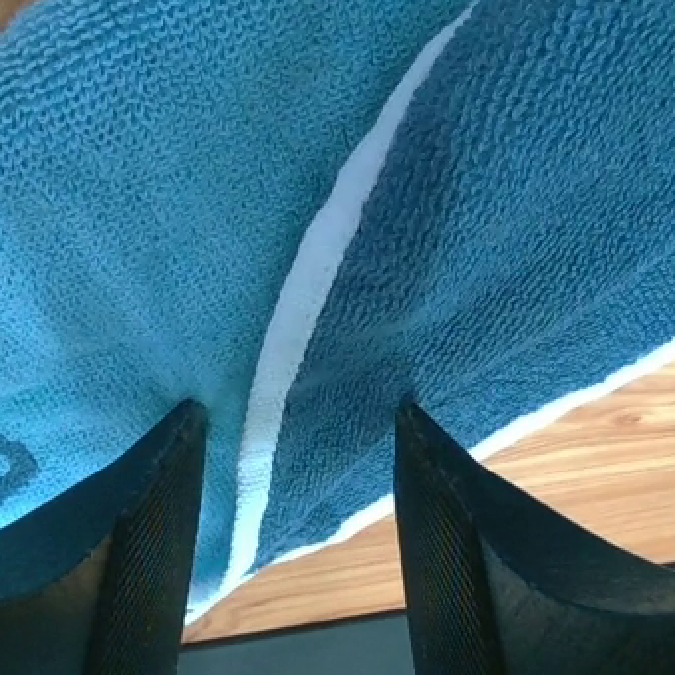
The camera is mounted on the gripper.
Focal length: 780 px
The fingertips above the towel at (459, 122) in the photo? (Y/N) N.
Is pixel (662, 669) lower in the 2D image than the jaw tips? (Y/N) Y.
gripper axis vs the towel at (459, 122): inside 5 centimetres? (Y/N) N.
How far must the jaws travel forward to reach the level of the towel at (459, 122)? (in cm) Around 1 centimetre.
